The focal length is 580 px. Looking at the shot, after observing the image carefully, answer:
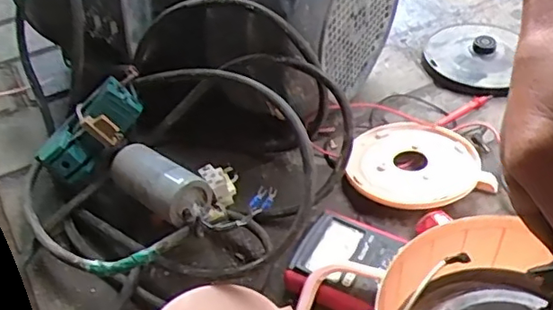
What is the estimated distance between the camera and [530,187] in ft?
0.685

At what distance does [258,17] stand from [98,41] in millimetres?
240

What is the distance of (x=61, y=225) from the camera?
60.3 cm

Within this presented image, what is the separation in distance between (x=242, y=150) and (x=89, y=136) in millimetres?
176

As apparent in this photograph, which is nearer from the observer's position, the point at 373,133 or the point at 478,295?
the point at 478,295

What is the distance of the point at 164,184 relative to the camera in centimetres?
54.4

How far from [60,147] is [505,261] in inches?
17.46

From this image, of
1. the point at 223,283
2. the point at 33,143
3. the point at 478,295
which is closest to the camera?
the point at 478,295

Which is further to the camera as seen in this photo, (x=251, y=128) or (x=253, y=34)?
(x=251, y=128)

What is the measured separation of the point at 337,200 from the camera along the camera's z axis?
2.059ft

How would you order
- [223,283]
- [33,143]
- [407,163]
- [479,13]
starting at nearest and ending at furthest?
[223,283] < [407,163] < [33,143] < [479,13]

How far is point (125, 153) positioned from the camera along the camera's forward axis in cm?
58.1

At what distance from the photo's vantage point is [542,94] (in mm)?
211

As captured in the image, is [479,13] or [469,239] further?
[479,13]

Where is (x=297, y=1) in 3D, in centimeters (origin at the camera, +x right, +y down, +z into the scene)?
(2.0, -14.5, 54.7)

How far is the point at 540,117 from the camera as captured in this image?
209mm

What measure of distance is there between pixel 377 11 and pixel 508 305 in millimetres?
457

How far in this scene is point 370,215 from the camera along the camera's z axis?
600 mm

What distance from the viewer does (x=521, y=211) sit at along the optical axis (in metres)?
0.252

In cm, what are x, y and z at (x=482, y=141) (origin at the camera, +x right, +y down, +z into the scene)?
(23.8, -1.6, 67.3)

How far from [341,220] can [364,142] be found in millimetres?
150

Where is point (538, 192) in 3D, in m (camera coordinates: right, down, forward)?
(0.093, 0.013, 0.207)

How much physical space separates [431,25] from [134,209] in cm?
54.1
